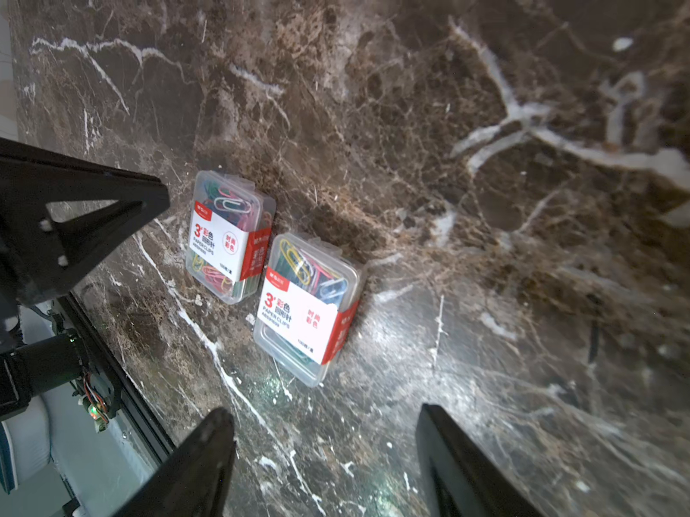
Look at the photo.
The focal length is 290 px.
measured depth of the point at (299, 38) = 15 centimeters.
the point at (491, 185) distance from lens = 12 centimeters.
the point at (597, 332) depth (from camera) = 12 centimeters.
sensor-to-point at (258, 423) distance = 23 centimeters.
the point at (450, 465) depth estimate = 8 centimeters.
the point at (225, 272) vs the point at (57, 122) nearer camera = The point at (225, 272).
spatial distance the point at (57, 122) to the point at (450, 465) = 48 centimeters.
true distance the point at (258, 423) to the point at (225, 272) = 13 centimeters.
